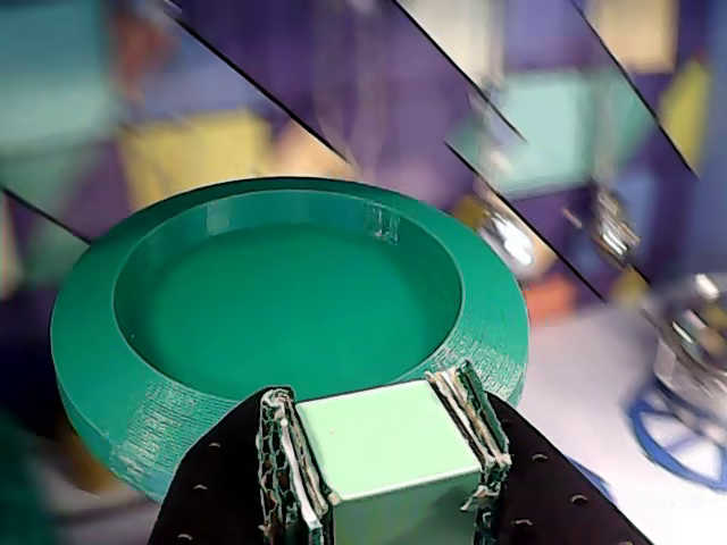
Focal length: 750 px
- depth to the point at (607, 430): 35.9cm
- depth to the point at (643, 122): 44.8cm
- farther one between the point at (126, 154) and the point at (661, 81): The point at (661, 81)
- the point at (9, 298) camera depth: 32.9cm
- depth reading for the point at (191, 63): 32.5cm
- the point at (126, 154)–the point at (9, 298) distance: 8.5cm
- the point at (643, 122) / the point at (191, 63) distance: 27.3cm
